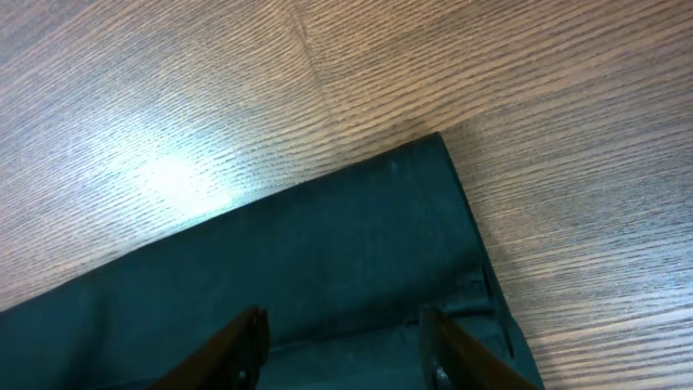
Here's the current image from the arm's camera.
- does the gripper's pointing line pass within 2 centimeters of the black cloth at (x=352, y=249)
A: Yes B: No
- B
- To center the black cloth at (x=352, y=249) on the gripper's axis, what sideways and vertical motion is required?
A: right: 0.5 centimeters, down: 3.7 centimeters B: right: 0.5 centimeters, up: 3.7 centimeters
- A
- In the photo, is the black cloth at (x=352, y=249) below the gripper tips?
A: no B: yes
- A
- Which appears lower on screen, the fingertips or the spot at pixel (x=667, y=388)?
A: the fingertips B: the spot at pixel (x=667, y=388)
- B
